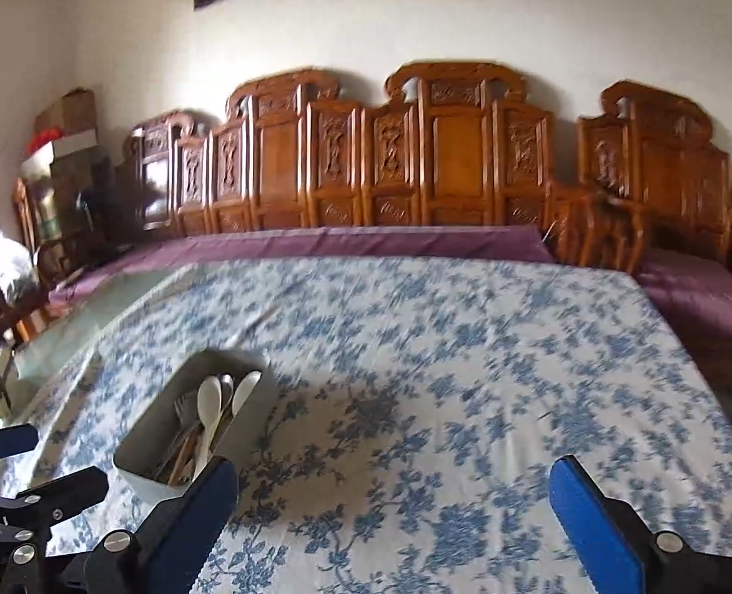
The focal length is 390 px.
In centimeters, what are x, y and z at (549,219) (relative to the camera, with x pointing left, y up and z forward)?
(-62.6, 28.8, 121.1)

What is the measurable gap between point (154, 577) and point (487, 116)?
57.37 inches

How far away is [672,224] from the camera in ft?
3.610

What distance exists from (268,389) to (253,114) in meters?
1.416

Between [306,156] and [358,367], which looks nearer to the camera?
[358,367]

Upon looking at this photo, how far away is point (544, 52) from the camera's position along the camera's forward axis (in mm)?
1120

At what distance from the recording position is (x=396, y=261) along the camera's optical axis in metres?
0.802

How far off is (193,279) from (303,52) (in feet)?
3.618

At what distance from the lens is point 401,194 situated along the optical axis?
1.387 meters

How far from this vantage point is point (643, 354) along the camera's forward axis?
448mm

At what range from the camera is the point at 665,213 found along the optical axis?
1105 millimetres

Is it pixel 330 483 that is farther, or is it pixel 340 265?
pixel 340 265

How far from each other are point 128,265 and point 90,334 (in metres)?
0.909

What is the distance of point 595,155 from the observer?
116.1cm

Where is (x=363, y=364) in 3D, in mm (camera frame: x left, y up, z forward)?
(3, -87, 490)

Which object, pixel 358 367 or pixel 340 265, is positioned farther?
pixel 340 265

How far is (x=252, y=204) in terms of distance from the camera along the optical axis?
5.085 feet
